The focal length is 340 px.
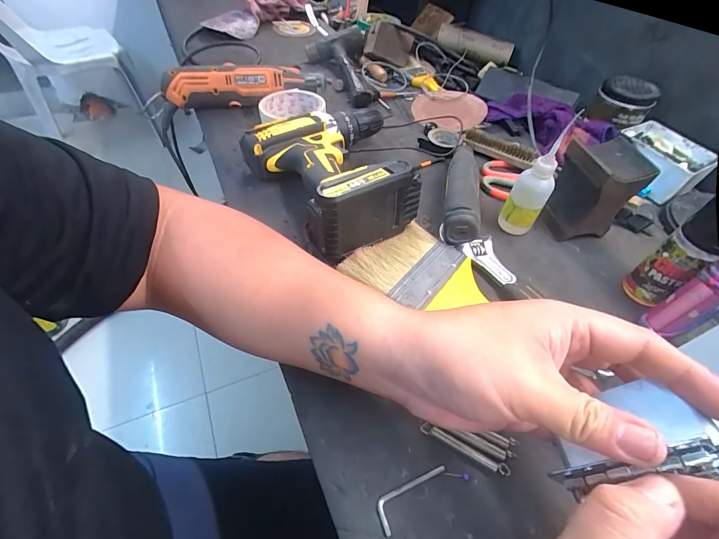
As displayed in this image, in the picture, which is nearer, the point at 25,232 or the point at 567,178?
the point at 25,232

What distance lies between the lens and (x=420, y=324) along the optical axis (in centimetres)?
19.8

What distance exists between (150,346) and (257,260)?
0.990m

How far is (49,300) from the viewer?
8.88 inches

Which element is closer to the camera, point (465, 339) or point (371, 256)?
point (465, 339)

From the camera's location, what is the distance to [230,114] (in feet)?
1.714

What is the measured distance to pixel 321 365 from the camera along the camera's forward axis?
0.761 feet

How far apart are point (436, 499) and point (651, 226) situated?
0.395 m

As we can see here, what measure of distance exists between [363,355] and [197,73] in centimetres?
50.4

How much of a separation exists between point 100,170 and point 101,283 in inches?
3.40

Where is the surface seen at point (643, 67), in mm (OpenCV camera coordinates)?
(384, -274, 461)

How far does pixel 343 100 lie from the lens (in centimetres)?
58.4

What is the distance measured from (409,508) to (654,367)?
0.554 ft

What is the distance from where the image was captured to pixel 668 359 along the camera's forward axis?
0.561ft

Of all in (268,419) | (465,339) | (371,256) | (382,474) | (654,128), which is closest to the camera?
(465,339)

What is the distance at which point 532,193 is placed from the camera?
0.351m

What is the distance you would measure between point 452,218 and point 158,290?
10.71 inches

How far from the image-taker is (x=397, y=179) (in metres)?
0.311

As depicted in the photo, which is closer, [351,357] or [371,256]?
[351,357]

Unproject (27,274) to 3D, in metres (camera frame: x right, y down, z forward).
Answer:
(-0.199, 0.003, 0.204)

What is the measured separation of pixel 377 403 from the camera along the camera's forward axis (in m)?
0.268

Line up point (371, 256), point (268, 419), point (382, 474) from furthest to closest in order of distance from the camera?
point (268, 419) → point (371, 256) → point (382, 474)

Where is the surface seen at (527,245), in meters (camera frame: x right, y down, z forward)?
(0.193, -0.028, 0.392)
